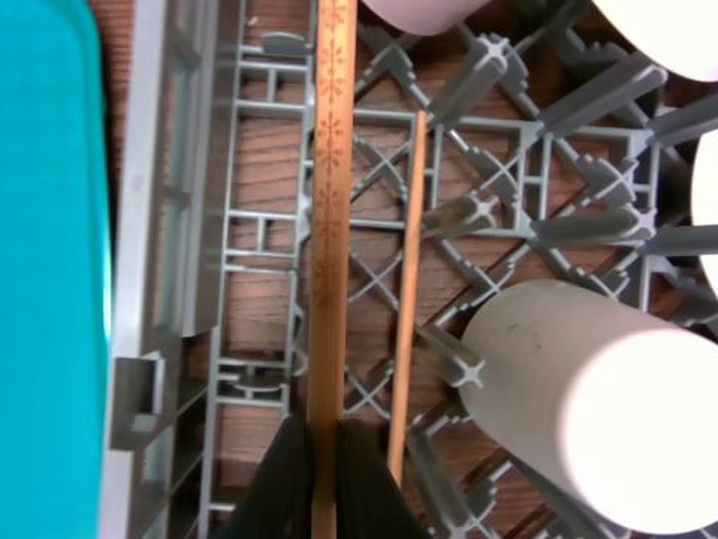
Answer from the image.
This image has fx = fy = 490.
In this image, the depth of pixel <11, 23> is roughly 23.0cm.
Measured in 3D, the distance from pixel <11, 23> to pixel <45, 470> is 22.9cm.
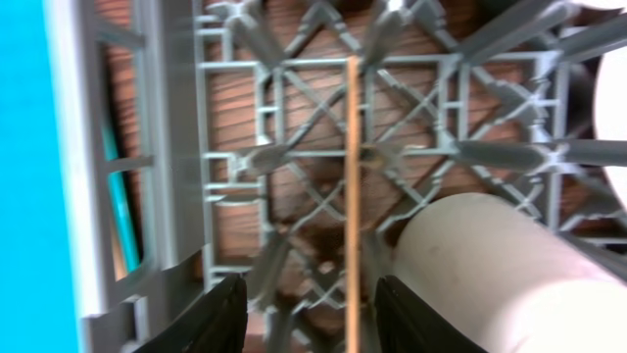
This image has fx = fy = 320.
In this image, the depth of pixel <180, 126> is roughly 16.2cm.
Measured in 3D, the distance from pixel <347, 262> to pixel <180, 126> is 11.6cm.
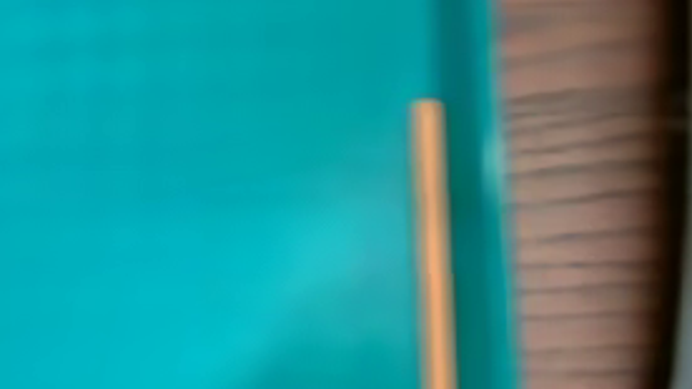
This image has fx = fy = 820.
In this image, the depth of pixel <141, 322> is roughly 23.3cm.
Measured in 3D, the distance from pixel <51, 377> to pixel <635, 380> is 16.3cm.
